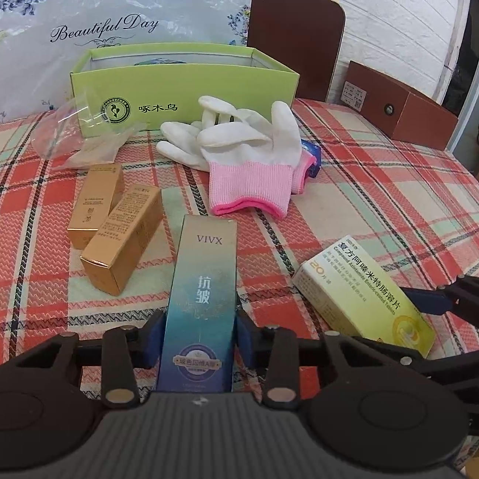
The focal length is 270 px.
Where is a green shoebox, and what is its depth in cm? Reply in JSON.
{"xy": [151, 83], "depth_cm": 26.5}
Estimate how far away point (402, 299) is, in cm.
16.6
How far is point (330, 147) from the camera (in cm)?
34.5
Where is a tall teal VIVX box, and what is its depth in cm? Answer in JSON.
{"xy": [198, 343], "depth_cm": 12.9}
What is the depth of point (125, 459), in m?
0.039
